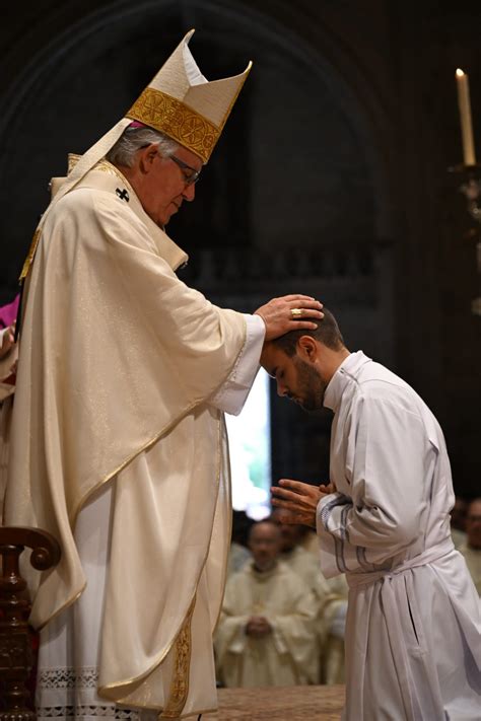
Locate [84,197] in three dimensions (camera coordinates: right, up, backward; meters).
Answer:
(-0.46, 0.48, -3.50)

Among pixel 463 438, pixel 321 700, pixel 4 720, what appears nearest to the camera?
pixel 4 720

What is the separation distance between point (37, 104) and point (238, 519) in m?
5.99

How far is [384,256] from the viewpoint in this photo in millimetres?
13852

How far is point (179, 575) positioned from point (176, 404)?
0.50m

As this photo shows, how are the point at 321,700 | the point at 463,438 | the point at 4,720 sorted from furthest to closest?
the point at 463,438 > the point at 321,700 > the point at 4,720

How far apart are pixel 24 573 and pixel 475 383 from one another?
10451 millimetres

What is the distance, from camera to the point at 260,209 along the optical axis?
15.0 metres

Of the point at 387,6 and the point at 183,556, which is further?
the point at 387,6

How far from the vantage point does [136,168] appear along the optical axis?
148 inches

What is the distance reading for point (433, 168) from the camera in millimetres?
13484

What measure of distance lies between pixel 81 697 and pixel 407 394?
1245 mm

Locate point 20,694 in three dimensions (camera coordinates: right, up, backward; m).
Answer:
(-0.59, -0.89, -3.17)

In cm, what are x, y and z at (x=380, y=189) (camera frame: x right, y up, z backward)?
(164, 201, -1390)

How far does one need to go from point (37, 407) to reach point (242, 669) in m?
5.41

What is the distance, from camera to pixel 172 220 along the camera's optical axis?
590 inches

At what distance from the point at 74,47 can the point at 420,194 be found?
4.43 metres

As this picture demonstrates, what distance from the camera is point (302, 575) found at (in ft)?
29.2

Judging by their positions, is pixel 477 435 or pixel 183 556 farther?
pixel 477 435

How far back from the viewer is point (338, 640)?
8367mm

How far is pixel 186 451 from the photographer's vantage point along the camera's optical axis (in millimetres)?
3490

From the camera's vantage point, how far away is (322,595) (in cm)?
873
